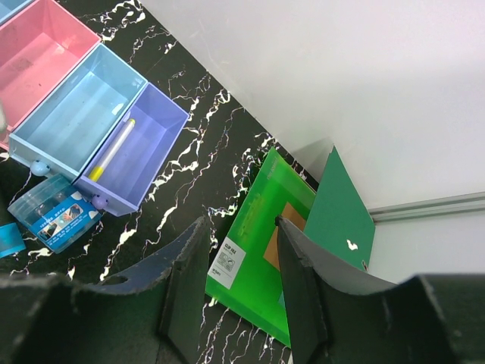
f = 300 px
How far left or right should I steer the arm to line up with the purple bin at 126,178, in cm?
17.1 cm to the left
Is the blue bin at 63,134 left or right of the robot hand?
left
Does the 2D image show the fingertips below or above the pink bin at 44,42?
below
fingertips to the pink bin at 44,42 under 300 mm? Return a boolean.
false
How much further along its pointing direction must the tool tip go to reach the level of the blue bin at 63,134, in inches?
about 8.8 in
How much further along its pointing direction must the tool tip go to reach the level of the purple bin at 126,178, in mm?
about 206 mm
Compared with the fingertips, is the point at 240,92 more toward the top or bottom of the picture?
top
